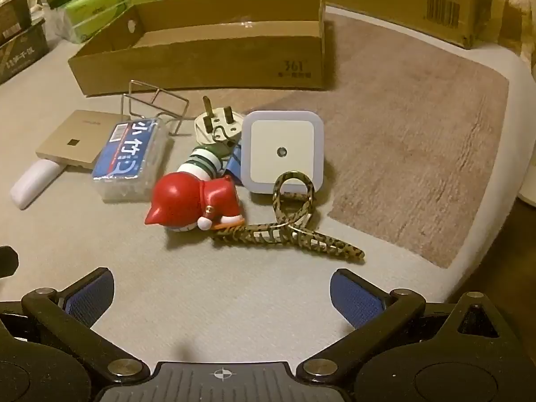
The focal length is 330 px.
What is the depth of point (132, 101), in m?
0.412
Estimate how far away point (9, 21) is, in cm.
56.0
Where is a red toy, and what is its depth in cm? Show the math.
Position in the image: (184, 201)
Edge pixels: (151, 201), (238, 201)
Size in the image = 238 − 151 = 87 px
Actual size ≈ 6.4 cm
Depth = focal length × actual size / size in the image = 330 × 6.4 / 87 = 24.3 cm
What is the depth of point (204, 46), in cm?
34.5
